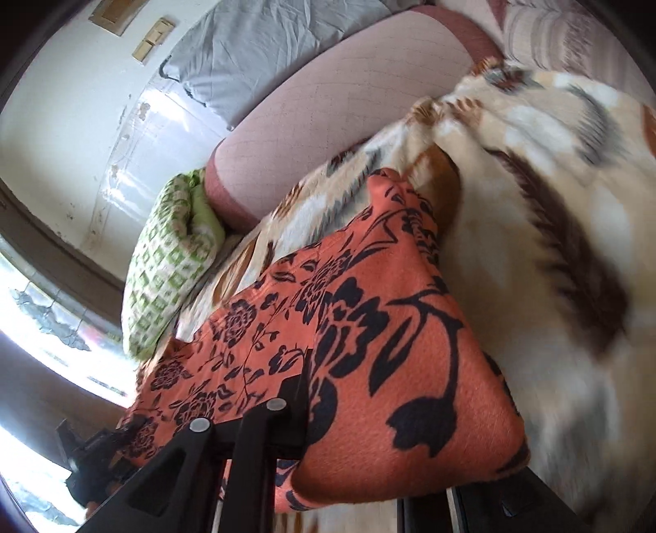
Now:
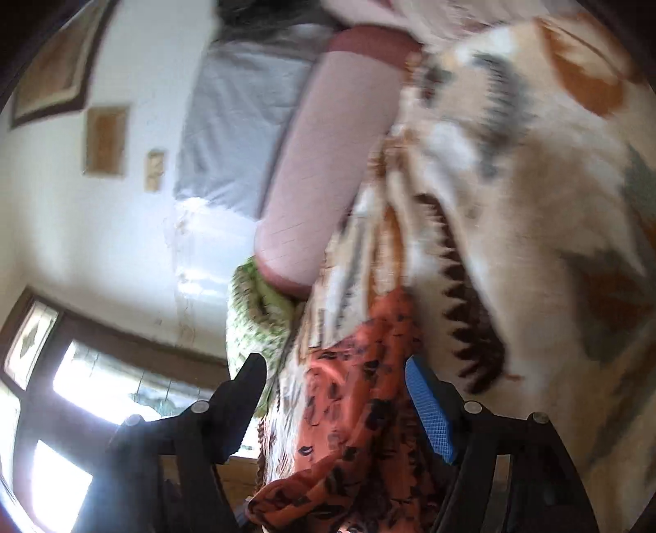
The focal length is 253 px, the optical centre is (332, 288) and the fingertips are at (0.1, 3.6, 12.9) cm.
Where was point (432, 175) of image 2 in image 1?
[516, 138]
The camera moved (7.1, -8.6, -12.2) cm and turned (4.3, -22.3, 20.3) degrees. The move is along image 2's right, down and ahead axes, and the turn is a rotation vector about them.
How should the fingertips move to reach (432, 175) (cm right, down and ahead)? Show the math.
Same point in image 1: (516, 138)
Lens distortion: too large to triangulate
Depth ≈ 22.0 cm
Right of the camera ≈ 10.0 cm
Down from the camera ≈ -11.3 cm
Offset = (right, down, depth) - fingertips = (10.0, -11.3, 22.0) - (0.1, 3.6, 12.9) = (9.9, -14.9, 9.1) cm
If I closed now, would that point be between the fingertips? no
